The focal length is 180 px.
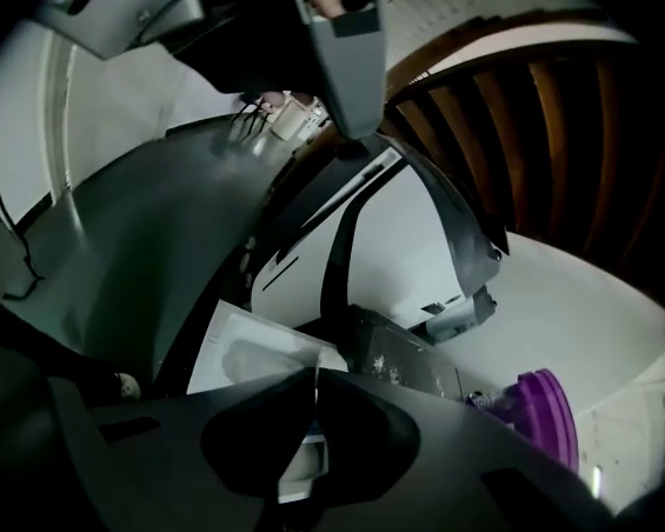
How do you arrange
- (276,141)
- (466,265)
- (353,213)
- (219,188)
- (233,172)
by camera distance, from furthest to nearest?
1. (276,141)
2. (233,172)
3. (219,188)
4. (353,213)
5. (466,265)

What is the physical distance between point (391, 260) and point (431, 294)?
0.464 ft

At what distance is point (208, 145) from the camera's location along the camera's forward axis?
151.9 centimetres

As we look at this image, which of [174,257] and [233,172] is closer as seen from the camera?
[174,257]

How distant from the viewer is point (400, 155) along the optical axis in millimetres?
424

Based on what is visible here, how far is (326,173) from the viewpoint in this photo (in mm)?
654

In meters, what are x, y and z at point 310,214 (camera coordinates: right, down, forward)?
(-0.077, -0.180, 0.613)

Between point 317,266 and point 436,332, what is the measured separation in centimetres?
84.8

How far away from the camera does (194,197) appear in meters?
1.087

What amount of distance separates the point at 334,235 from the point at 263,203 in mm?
1385

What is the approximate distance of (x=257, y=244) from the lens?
921mm

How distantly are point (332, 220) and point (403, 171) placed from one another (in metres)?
0.232

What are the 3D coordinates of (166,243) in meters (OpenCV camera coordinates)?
(-0.938, -0.153, 0.776)

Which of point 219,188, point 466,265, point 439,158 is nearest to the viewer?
point 466,265

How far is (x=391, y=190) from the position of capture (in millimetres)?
419

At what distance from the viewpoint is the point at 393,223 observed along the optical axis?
404 mm

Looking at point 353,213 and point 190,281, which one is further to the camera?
point 190,281

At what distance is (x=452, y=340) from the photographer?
3.744 ft

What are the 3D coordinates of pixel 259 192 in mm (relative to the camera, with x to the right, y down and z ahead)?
(-726, -757, 1662)

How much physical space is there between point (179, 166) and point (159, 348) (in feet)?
4.822

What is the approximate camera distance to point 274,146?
2645mm

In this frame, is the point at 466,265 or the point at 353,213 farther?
the point at 353,213

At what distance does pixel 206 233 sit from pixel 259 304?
29.11 inches
